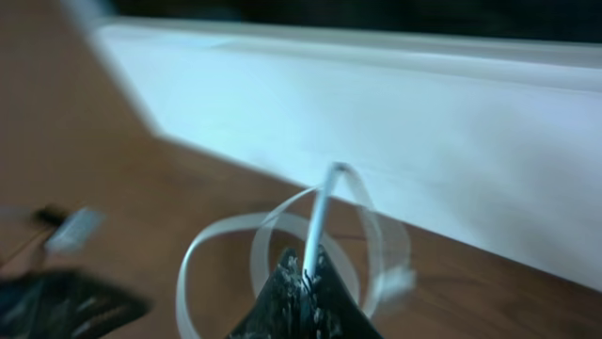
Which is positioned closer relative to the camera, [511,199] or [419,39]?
[419,39]

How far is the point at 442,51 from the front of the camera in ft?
1.261

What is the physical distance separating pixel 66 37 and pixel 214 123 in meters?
0.412

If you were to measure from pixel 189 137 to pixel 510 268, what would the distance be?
34.30 inches

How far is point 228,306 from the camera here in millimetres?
602

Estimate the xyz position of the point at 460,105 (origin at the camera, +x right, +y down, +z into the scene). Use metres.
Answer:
(0.218, -0.083, 0.408)

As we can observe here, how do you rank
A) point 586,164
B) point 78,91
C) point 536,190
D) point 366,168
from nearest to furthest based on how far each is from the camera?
1. point 586,164
2. point 536,190
3. point 366,168
4. point 78,91

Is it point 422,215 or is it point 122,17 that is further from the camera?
point 122,17

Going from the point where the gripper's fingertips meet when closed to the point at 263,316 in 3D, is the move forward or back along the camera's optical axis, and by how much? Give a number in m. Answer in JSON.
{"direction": "back", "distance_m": 0.032}

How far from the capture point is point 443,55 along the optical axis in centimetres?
38.2

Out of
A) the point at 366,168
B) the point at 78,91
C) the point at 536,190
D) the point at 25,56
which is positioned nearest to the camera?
the point at 536,190

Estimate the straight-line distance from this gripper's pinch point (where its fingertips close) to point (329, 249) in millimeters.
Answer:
565

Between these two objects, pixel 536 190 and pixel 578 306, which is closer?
pixel 536 190

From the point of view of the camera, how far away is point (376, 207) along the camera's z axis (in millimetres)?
673

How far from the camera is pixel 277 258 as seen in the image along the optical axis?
65.0cm

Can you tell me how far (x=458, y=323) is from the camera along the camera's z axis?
19.68 inches

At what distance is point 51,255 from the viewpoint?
0.792m

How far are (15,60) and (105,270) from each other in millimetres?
520

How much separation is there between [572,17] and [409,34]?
17.8cm

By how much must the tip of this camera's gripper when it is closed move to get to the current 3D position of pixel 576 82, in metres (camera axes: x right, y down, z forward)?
(0.298, -0.126, 0.229)

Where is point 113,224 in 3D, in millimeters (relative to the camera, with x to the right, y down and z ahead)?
(-501, 153, 822)

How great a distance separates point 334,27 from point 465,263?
19.02 inches

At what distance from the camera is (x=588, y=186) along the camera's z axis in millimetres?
389

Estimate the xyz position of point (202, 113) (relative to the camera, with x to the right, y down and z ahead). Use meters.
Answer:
(-0.252, -0.144, 0.804)

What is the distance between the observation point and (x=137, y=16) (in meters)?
0.743

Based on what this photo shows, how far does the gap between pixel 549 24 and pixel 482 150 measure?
16.7 centimetres

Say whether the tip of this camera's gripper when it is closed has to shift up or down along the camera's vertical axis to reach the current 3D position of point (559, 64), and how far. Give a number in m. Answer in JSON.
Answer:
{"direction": "up", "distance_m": 0.146}
